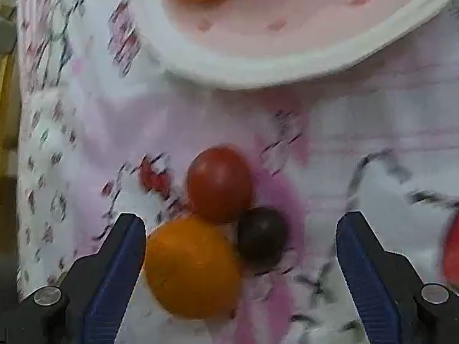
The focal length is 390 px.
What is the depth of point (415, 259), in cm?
11.7
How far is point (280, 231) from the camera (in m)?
0.150
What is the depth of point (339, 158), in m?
0.144
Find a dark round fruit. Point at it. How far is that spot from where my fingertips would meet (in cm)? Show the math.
Where the fingertips would meet: pixel (244, 228), depth ≈ 12.9 cm
Dark round fruit: pixel (262, 235), depth ≈ 14.9 cm
Forward = object depth - fingertip depth = 14.9 - 12.9 = 2.0 cm
Right of the fingertips ≈ 0.7 cm
Down from the fingertips ≈ 0.8 cm
Straight-line distance = sqrt(forward^2 + right^2 + down^2) = sqrt(2.0^2 + 0.7^2 + 0.8^2) = 2.3 cm
